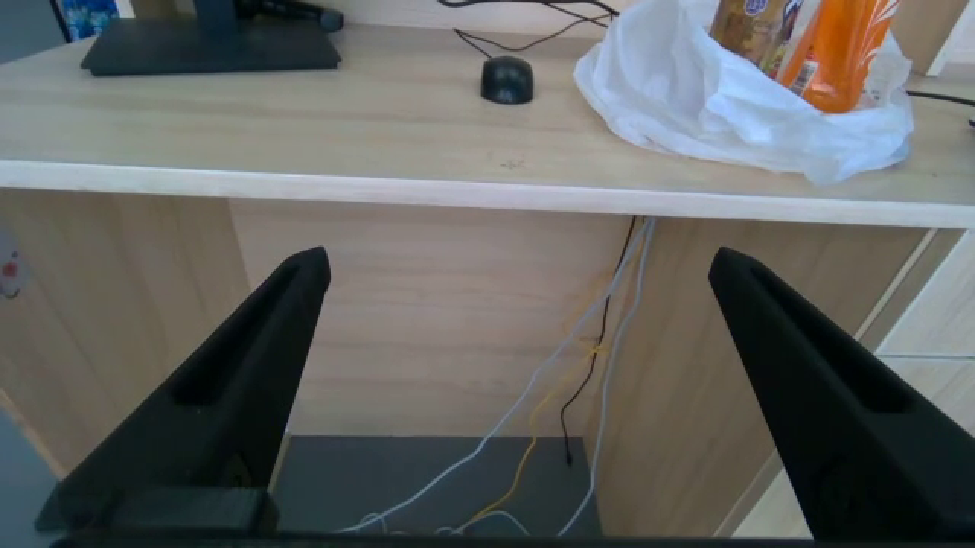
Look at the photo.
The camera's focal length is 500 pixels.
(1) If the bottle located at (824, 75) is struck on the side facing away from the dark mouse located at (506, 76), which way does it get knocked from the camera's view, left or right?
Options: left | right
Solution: left
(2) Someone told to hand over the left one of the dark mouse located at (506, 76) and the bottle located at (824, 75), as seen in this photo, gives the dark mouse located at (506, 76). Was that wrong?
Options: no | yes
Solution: no
